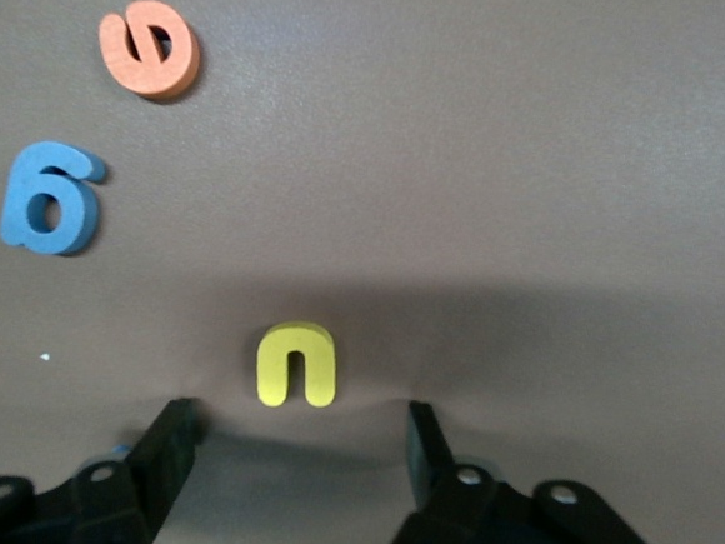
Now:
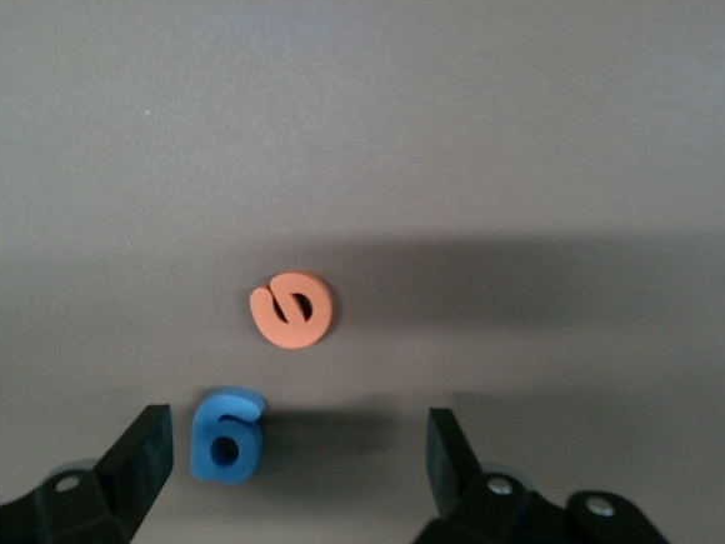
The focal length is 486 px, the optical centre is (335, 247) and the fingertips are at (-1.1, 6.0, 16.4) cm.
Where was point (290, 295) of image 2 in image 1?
[147, 25]
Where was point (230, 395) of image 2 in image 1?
[58, 142]
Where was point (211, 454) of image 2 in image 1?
[28, 215]
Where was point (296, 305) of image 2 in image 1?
[152, 39]
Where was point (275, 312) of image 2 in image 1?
[127, 46]
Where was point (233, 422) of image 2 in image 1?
[58, 176]
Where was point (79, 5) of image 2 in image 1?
out of view
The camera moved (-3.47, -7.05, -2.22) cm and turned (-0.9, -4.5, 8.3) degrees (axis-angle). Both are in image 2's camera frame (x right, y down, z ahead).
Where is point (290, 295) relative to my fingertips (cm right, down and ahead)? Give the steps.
Match in image 1: (147, 25)
Lens distortion: small
With the camera's turn undone = (147, 25) rotated by (0.9, 4.5, -8.3) degrees = (159, 49)
Disparity in y = 49 - 295 = -246 px
Pixels from centre = 49 - 247 = -198 px
Depth = (focal length · move down - pixels from centre · move ahead) / disparity = (486 · (-7.05) - (-198) · (-2.22)) / (-246) = (-3426.3 - 439.56) / (-246) = -3865.86 / (-246) = 15.7 cm
Right of the camera = (x - centre x) · depth / focal length = (290 - 335) · 15.7 / 486 = -1.5 cm
Down from the camera = (y - centre y) · depth / focal length = (295 - 247) · 15.7 / 486 = 1.6 cm
Offset = (right, down, depth) - fingertips = (-1.5, 1.6, 15.7) - (-1.1, 6.0, 16.4) = (-0.4, -4.4, -0.7) cm
Between the fingers? no
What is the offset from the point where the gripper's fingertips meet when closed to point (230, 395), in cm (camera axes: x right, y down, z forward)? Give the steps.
Match in image 1: (58, 142)
Lens distortion: small
With the camera's turn undone = (58, 142) rotated by (0.9, 4.5, -8.3) degrees = (94, 175)
Disparity in y = 175 - 395 = -220 px
Pixels from centre = 175 - 247 = -72 px
Depth = (focal length · move down - pixels from centre · move ahead) / disparity = (486 · (-7.05) - (-72) · (-2.22)) / (-220) = (-3426.3 - 159.84) / (-220) = -3586.14 / (-220) = 16.3 cm
Right of the camera = (x - centre x) · depth / focal length = (230 - 335) · 16.3 / 486 = -3.5 cm
Down from the camera = (y - centre y) · depth / focal length = (395 - 247) · 16.3 / 486 = 5.0 cm
Offset = (right, down, depth) - fingertips = (-3.5, 5.0, 16.3) - (-1.1, 6.0, 16.4) = (-2.4, -1.0, -0.1) cm
Between the fingers? maybe
